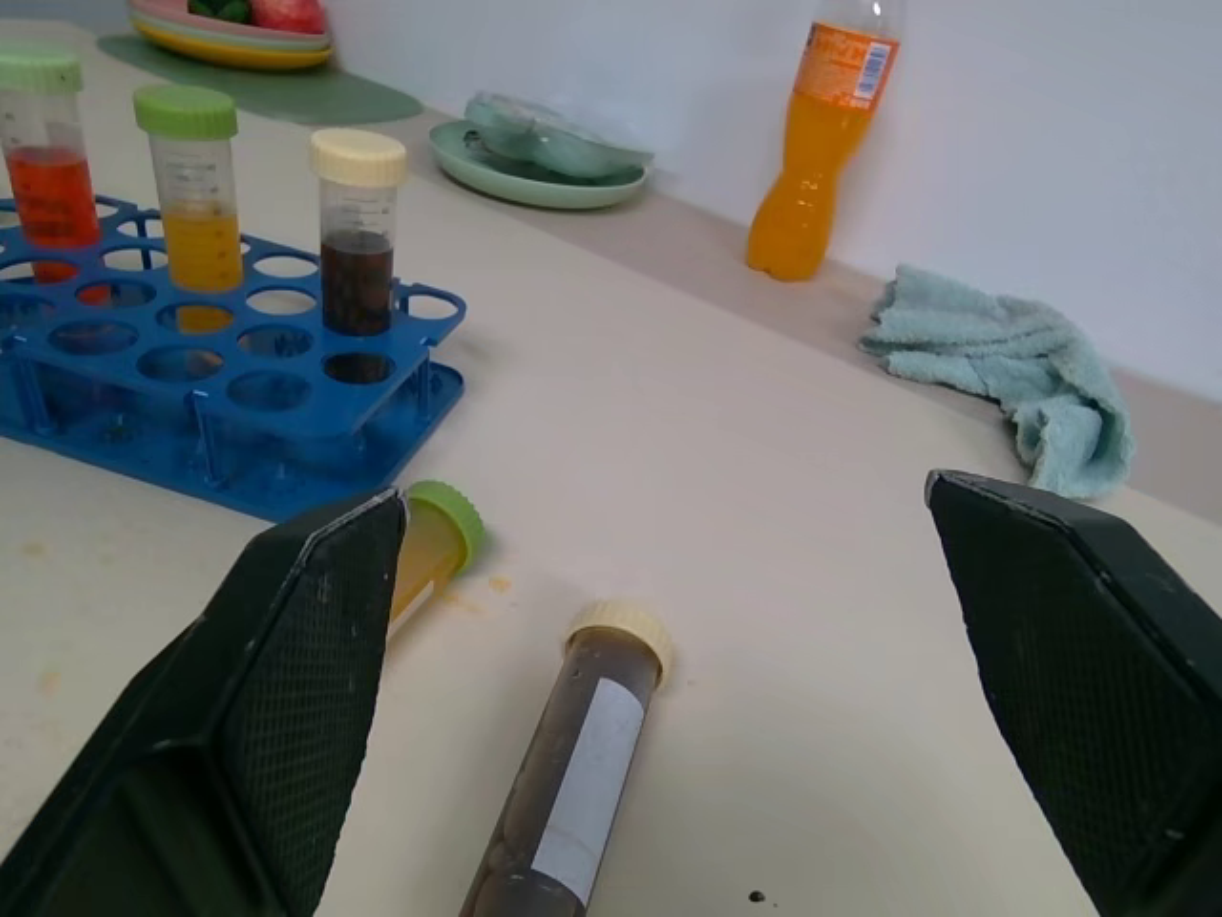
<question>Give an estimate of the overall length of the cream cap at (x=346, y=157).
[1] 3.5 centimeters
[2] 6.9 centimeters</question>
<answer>[1] 3.5 centimeters</answer>
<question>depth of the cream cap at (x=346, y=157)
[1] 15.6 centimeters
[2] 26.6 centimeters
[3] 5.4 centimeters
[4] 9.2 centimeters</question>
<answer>[2] 26.6 centimeters</answer>
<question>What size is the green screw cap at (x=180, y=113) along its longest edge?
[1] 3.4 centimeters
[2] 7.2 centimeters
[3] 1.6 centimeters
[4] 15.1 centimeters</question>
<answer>[1] 3.4 centimeters</answer>
